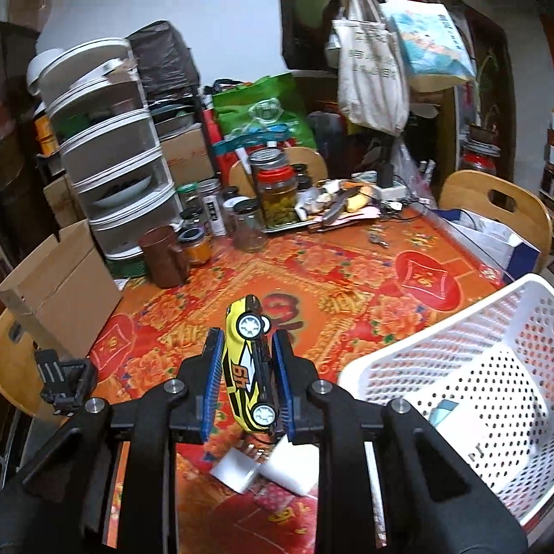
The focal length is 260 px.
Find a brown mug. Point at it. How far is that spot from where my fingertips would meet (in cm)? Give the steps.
Where the fingertips would meet: pixel (246, 337), depth ≈ 13.1 cm
Brown mug: pixel (163, 261), depth ≈ 52.2 cm
Forward = object depth − fingertip depth = 52.2 − 13.1 = 39.1 cm
Right of the fingertips ≈ -17.1 cm
Down from the fingertips ≈ -5.1 cm
Distance = √(forward² + right² + down²) = √(39.1² + (-17.1)² + (-5.1)²) = 43.0 cm
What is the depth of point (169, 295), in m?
0.54
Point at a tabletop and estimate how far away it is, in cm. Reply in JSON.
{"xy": [344, 273], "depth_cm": 47.0}
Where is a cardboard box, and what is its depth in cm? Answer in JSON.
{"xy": [60, 290], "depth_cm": 38.8}
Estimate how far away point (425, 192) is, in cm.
73.5
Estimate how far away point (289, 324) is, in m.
0.41
